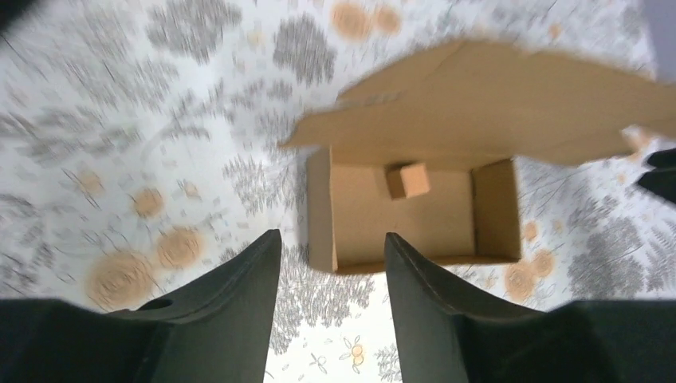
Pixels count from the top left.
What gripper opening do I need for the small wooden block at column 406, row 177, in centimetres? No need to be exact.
I'd put it at 4 centimetres.
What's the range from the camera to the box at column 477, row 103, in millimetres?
Its depth is about 175 millimetres.
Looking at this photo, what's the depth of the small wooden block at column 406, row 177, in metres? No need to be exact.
Maybe 0.30 metres.
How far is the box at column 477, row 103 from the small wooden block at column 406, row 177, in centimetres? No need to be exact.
Approximately 13 centimetres.
